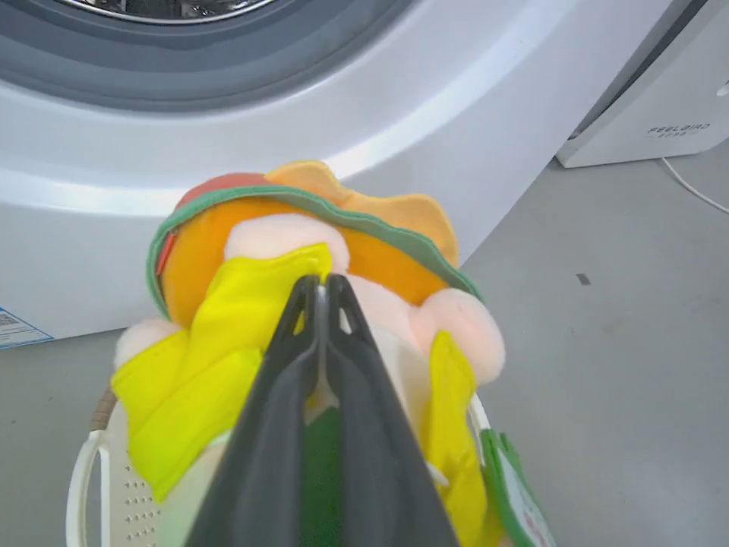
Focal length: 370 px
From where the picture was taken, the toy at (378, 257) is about 15 cm away.
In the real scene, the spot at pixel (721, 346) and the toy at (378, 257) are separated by 72 cm, point to point.
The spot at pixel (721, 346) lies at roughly 61 cm from the camera.
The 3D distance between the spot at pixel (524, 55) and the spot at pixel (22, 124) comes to 32 cm.
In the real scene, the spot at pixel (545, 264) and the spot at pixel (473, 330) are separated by 56 cm, point to point.
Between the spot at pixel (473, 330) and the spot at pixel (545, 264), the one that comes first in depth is the spot at pixel (473, 330).
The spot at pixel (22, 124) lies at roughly 20 cm from the camera.
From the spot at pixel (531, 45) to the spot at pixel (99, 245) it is 35 cm.
